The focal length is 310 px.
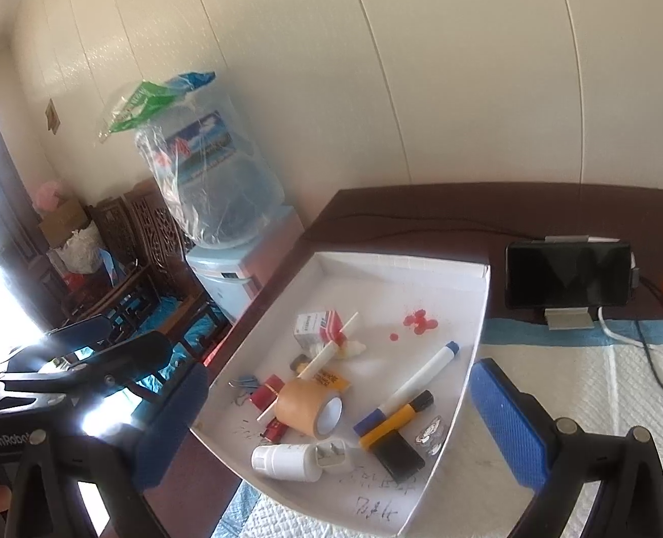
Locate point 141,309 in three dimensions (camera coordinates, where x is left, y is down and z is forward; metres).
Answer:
(0.924, 0.197, 1.314)

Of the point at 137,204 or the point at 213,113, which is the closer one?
the point at 213,113

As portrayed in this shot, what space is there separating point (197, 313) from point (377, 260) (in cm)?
75.0

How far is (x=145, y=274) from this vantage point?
129.5 cm

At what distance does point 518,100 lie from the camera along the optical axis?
441 millimetres

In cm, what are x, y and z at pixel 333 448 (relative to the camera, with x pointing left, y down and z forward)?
(-0.1, 15.2, 23.4)

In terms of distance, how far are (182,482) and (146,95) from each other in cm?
66.9

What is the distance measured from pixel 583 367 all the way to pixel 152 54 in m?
1.21

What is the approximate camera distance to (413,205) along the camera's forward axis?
1.830ft

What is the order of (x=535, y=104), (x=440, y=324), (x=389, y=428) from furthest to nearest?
(x=535, y=104)
(x=440, y=324)
(x=389, y=428)

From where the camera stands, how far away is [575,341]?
0.815 ft

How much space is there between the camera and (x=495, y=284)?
35.0cm

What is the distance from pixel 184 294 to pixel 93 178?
3.270ft

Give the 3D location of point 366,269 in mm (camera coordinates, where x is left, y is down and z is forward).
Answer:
(-48, 0, 429)

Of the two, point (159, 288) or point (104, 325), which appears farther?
point (159, 288)

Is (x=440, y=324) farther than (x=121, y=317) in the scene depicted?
No

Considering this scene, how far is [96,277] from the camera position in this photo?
1570 mm

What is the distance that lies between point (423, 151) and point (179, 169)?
0.53 meters

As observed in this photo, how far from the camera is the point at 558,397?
8.53 inches

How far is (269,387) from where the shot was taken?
1.013 feet

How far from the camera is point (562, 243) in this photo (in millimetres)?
263

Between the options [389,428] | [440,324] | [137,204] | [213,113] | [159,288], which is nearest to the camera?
[389,428]

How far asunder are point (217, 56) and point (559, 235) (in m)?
0.85
